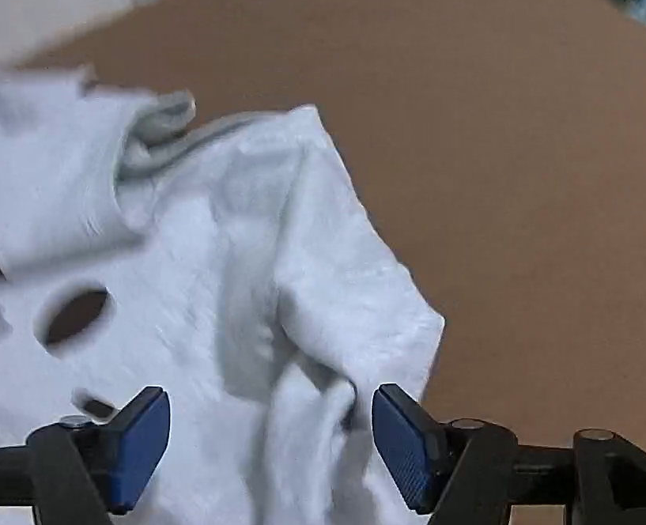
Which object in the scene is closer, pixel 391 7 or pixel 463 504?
pixel 463 504

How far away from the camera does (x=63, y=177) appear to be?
32.8cm

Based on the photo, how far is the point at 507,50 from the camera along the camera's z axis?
15.04 inches

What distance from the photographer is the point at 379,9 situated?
448mm

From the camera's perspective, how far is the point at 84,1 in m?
0.72

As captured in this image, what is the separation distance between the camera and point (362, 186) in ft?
1.04

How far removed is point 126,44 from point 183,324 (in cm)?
34.5

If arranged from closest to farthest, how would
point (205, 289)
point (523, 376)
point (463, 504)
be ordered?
1. point (463, 504)
2. point (523, 376)
3. point (205, 289)

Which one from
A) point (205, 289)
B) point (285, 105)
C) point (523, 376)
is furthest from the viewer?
point (285, 105)

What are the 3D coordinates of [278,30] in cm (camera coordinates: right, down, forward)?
(-3.4, -19.0, 45.2)

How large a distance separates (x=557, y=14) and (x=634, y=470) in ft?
1.38

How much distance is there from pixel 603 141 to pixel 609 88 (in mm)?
58

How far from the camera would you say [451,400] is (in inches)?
8.93

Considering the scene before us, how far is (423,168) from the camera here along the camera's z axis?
317 millimetres

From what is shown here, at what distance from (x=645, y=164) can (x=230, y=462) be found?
10.49 inches

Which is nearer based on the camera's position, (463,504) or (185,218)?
(463,504)

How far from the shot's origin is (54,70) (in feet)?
1.64

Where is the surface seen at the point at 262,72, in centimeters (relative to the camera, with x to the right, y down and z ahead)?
(-4.3, -14.0, 41.3)

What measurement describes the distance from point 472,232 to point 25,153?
0.32 meters

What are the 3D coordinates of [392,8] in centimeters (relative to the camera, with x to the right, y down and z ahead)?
(6.0, -20.8, 44.6)

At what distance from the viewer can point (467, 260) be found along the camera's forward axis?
0.27m

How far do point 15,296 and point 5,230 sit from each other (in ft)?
0.14
